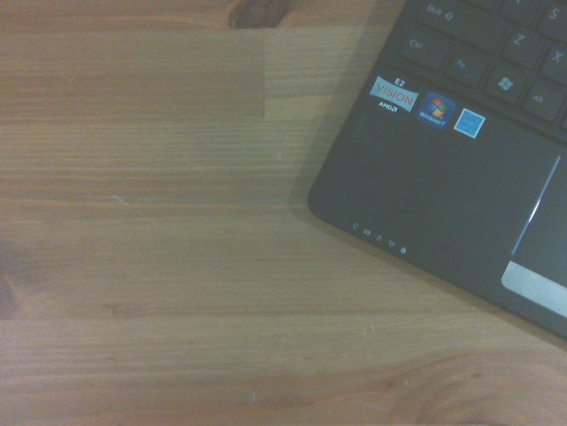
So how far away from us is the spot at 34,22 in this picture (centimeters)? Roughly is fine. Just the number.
36
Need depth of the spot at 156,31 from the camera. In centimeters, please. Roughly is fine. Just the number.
35
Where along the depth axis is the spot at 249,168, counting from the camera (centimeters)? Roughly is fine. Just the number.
33
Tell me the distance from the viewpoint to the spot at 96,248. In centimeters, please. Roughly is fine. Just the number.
32
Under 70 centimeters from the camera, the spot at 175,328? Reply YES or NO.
YES
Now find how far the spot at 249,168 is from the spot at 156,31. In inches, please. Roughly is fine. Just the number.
4
